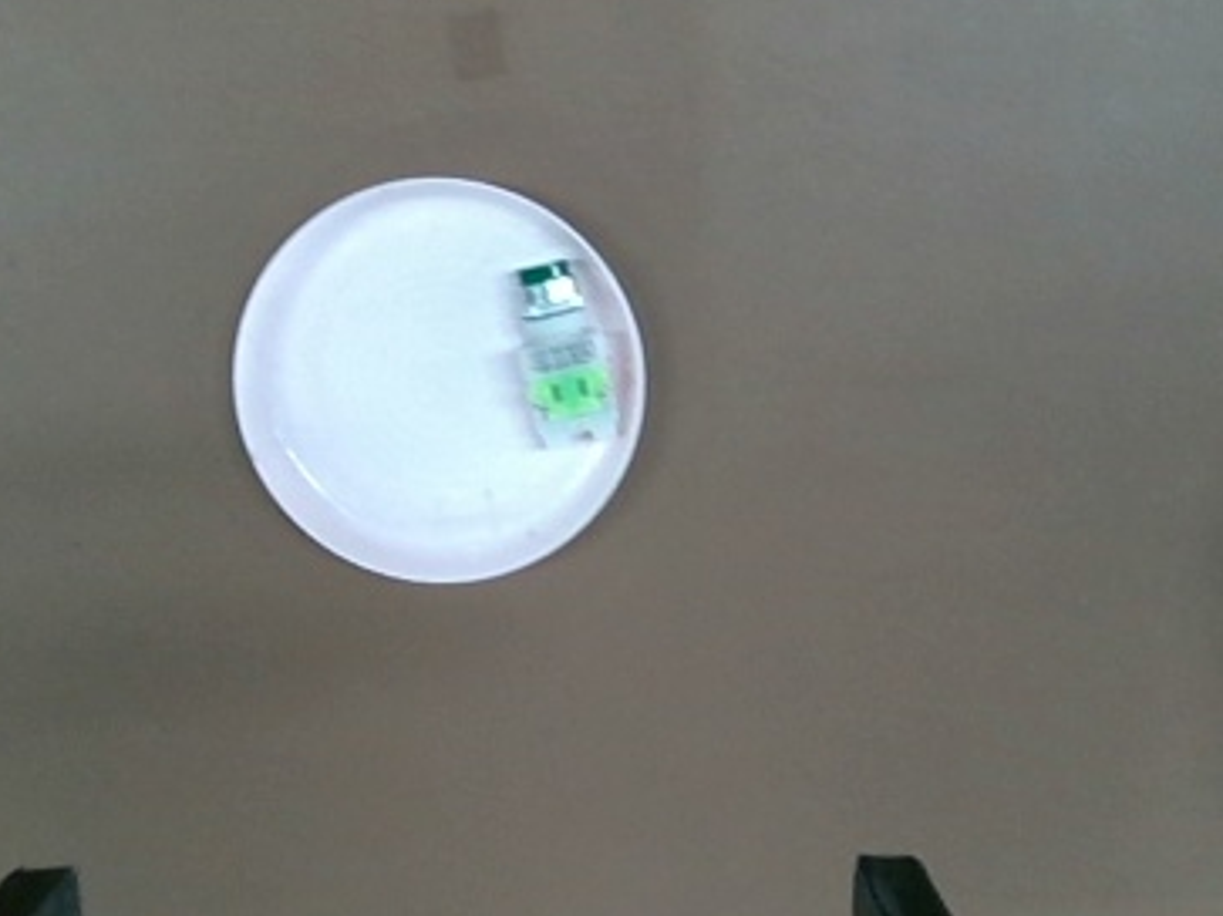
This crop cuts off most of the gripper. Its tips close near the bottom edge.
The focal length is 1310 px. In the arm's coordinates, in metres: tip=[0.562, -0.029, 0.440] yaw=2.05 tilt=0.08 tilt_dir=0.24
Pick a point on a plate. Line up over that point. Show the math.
Plate: pixel (382, 388)
Spot straight below the gripper: (554, 383)
Offset right in the picture ≈ -0.079 m
Offset up in the picture ≈ -0.005 m
Picture right, in the arm's axes = (cos(yaw), sin(yaw)) = (cos(2.05), sin(2.05)) = (-0.461, 0.887)
Picture up, in the arm's axes = (-sin(yaw), cos(yaw)) = (-0.887, -0.461)
Move = offset right · picture right + offset up · picture up = -0.079 · (-0.461, 0.887) + (-0.005) · (-0.887, -0.461) = (0.041, -0.068) m
Target = tip + move = (0.562, -0.029) + (0.041, -0.068) = (0.603, -0.097) m
Distance to move = √(0.041² + (-0.068)²) = 0.079 m
Lined up to begin with (within 0.02 m)? 0.079 ≥ 0.02, so no
